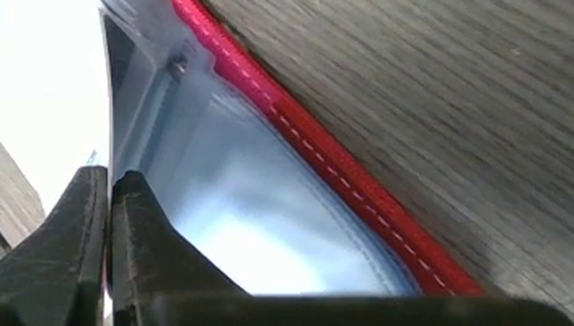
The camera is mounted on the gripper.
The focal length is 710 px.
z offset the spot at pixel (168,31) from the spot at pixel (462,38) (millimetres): 33
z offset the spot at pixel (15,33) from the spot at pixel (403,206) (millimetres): 39
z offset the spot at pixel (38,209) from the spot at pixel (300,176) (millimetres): 129
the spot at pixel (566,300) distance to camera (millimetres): 113
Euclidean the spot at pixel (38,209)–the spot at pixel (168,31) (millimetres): 151
